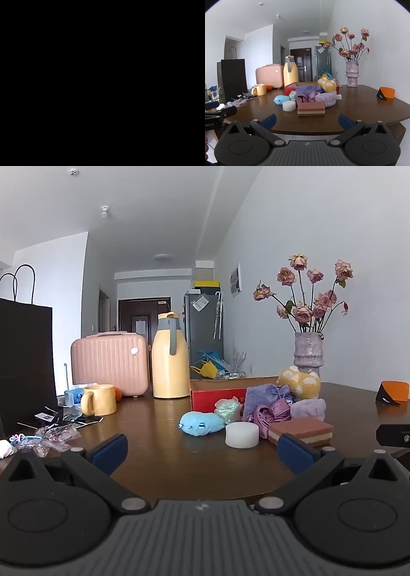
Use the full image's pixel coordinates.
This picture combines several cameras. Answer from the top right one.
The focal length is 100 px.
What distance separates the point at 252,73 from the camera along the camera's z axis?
3085 millimetres

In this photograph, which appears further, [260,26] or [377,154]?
[260,26]

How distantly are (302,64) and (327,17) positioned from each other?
3.109 metres

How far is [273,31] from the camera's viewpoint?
279.4 cm

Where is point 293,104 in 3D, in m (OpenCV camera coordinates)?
(-0.062, 0.056, 0.399)

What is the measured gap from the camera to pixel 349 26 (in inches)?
43.58

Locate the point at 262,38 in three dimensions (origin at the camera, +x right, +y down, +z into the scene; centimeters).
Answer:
(-165.8, -193.8, 276.9)

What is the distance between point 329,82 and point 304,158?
430 millimetres

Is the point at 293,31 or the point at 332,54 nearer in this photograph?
the point at 332,54

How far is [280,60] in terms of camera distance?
374.5cm

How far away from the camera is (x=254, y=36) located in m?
2.761

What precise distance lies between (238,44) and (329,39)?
377.4cm

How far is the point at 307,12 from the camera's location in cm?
206.6

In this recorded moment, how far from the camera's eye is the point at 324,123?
0.293 m

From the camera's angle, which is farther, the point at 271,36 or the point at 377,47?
the point at 271,36

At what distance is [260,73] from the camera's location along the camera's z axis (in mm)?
887

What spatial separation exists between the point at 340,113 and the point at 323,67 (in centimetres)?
321.1
